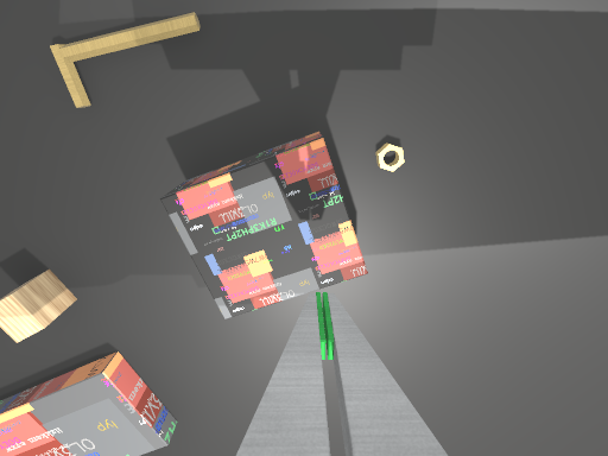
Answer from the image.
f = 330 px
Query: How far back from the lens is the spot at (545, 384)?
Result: 30.1 cm
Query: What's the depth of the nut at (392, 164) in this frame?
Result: 22.3 cm
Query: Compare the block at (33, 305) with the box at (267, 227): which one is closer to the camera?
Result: the box
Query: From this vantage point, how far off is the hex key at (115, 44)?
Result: 19.4 cm
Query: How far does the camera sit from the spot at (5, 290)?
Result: 26.0 cm
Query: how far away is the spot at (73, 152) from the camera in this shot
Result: 22.3 cm
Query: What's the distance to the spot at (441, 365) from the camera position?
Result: 29.2 cm
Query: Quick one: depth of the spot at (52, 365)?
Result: 28.7 cm
